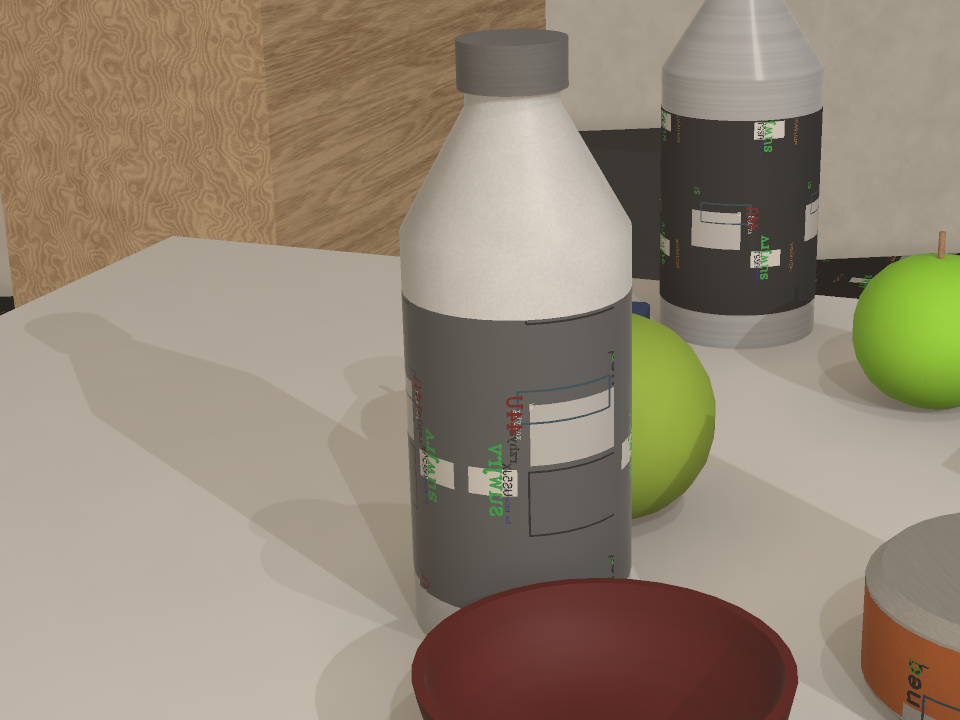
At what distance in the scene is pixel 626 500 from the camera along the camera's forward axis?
47.5cm

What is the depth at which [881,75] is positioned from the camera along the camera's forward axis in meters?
3.861

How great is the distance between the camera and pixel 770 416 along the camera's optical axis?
64.1 centimetres

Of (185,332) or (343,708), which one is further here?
(185,332)

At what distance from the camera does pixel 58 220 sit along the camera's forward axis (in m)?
1.735

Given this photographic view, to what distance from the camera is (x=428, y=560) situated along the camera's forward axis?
1.558 ft

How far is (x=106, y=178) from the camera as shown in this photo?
169.5 cm

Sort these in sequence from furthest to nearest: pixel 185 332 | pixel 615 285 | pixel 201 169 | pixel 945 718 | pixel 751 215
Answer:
pixel 201 169, pixel 185 332, pixel 751 215, pixel 615 285, pixel 945 718

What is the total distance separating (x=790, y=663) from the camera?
1.354ft

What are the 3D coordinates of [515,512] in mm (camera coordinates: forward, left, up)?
(454, -10, -41)

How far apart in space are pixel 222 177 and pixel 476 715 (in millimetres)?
1265

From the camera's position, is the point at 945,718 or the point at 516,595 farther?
the point at 516,595

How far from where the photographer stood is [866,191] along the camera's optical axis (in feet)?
12.961

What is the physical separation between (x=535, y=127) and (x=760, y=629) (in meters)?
0.142

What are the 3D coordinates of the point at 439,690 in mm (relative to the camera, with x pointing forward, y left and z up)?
(423, 10, -83)

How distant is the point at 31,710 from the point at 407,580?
122 millimetres

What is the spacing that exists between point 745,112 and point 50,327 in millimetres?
328
